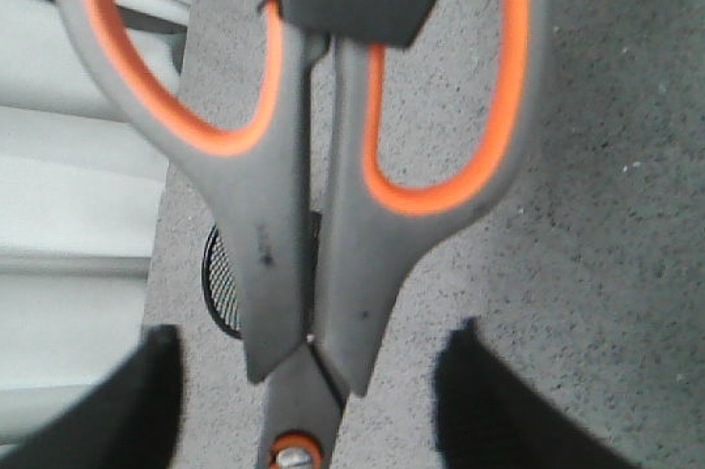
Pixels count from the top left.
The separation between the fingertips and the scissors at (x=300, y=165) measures 0.043 m.
